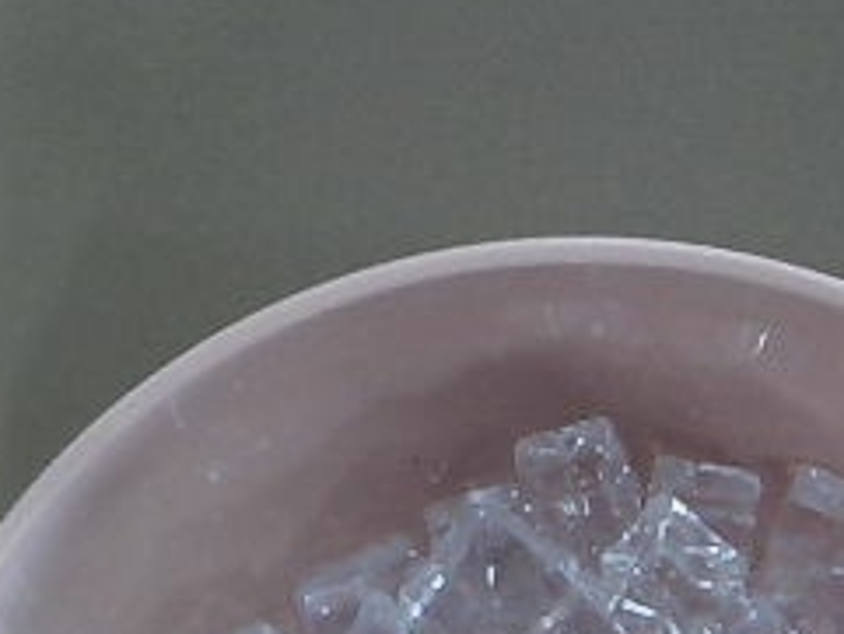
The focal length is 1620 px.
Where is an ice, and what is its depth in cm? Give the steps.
Pixel: (576, 481)
Edges: (553, 431), (603, 543)
Apparent span = √((603 - 553)² + (543 - 431)²) = 123 px
Real span ≈ 2.1 cm
Distance = focal length · real span / apparent span = 1620 · 2.1 / 123 = 27.7 cm
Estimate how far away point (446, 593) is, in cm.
27.4
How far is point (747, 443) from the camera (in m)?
0.28
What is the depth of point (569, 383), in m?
0.28
